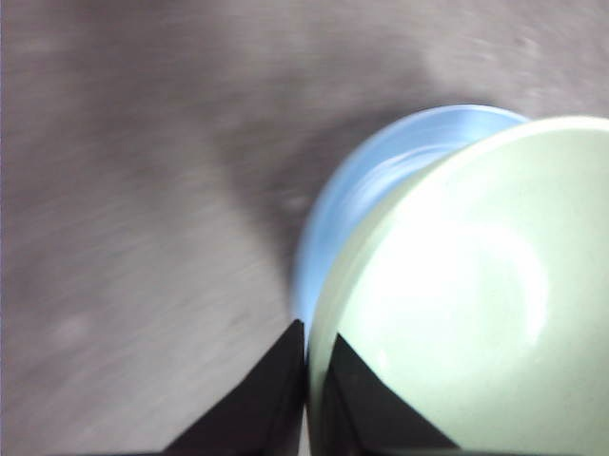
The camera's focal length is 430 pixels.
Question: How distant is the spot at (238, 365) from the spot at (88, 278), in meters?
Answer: Estimated: 0.087 m.

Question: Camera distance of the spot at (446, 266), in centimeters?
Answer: The depth is 14.2 cm.

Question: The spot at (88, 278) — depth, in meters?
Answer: Approximately 0.214 m.

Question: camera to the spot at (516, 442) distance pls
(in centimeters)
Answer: Looks like 14.3 cm.

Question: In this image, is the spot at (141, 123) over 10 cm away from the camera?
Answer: Yes

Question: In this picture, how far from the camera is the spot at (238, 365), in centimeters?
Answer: Roughly 23.2 cm.

